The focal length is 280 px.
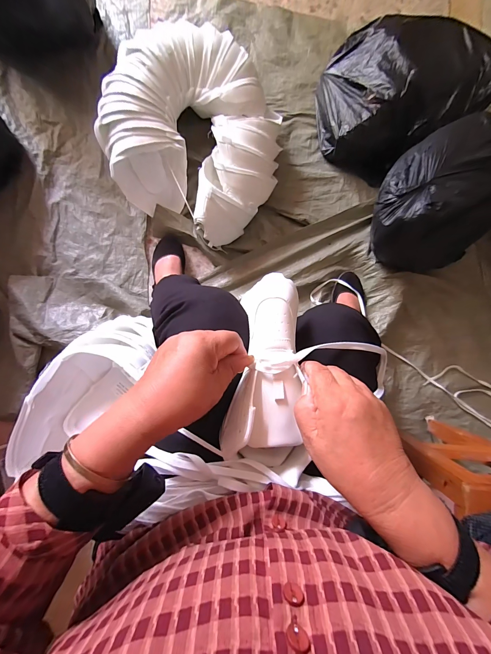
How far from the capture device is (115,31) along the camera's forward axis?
87.4cm

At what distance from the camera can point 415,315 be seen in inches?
32.92

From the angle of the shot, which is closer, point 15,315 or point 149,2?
point 15,315

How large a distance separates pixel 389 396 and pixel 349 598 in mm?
744

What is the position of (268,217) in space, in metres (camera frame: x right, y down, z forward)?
(0.068, -0.331, 0.844)

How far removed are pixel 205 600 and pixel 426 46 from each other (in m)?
1.106

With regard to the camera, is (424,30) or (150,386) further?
(424,30)

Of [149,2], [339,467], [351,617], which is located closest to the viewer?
[351,617]

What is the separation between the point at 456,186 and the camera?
2.085ft

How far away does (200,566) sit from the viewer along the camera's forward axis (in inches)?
7.82

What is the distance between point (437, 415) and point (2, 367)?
1252 millimetres

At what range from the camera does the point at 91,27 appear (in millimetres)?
783

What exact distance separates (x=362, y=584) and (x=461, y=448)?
0.537m

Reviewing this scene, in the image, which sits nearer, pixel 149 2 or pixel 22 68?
pixel 22 68

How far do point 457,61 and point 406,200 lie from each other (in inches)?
17.27

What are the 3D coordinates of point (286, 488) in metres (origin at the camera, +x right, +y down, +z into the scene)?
(0.040, 0.159, 0.274)

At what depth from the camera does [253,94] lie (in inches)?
29.15

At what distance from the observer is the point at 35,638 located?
19.6 cm

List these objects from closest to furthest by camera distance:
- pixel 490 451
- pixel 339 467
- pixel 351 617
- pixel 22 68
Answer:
pixel 351 617 → pixel 339 467 → pixel 490 451 → pixel 22 68

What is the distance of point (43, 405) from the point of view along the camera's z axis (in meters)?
0.406

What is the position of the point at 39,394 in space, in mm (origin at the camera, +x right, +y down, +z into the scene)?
(-298, 98, 402)

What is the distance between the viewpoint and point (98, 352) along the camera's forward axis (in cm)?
43.4

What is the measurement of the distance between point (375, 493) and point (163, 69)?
954mm
